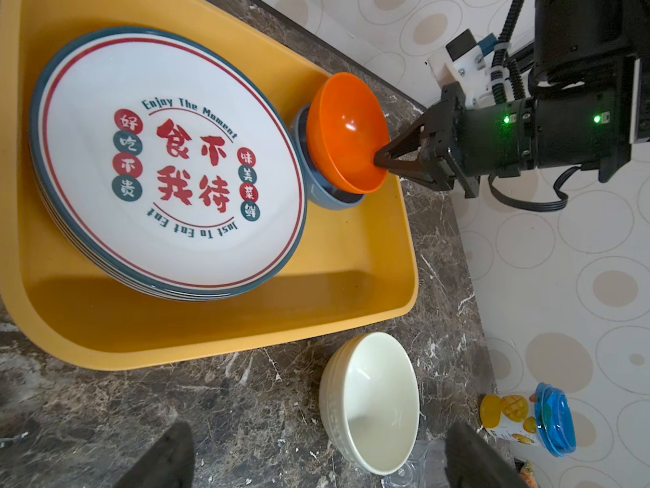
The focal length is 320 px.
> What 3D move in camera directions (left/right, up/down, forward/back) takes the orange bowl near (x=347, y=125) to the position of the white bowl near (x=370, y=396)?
right: 0.02 m, then down: 0.28 m, then back: 0.02 m
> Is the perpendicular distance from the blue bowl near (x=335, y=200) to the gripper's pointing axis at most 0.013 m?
no
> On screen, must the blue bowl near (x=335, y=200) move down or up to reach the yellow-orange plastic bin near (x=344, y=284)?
down
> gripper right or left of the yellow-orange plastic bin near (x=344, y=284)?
left
